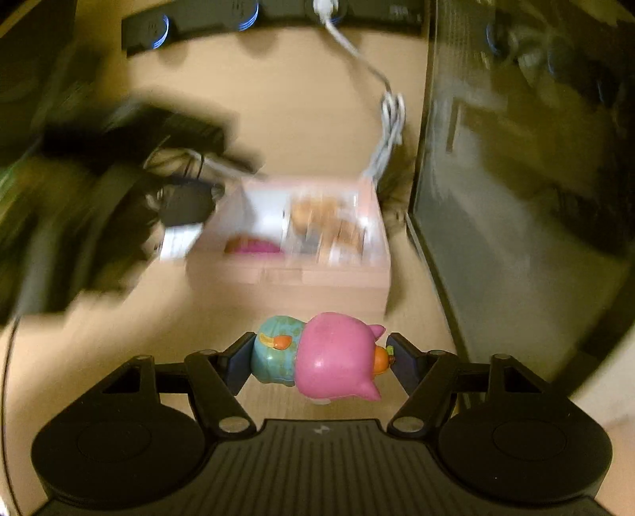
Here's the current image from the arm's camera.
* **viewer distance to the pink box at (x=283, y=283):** 11 inches
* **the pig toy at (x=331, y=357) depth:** 4 inches
